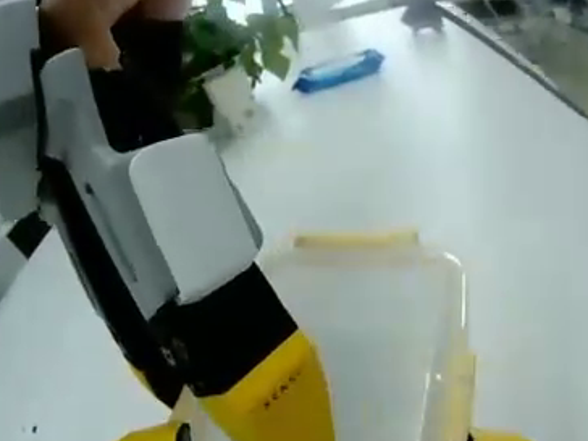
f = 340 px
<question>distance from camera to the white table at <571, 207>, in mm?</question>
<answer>201</answer>
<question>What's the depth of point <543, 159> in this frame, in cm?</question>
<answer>25.2</answer>
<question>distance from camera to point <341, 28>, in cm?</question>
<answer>124.5</answer>
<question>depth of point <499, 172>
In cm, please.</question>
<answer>26.2</answer>
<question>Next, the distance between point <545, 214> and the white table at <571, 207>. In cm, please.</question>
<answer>2.6</answer>
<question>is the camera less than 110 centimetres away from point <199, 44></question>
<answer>yes</answer>
